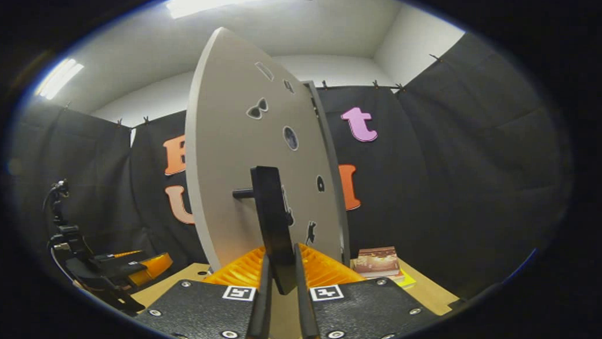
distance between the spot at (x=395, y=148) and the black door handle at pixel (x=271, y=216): 1.041 meters
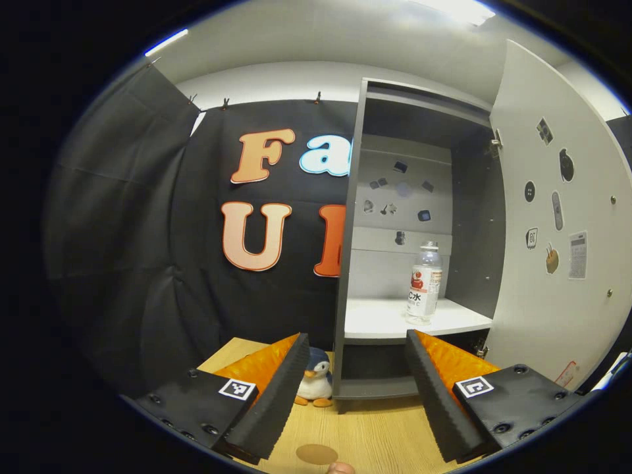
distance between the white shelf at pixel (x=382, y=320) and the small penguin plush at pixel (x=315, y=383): 0.269 meters
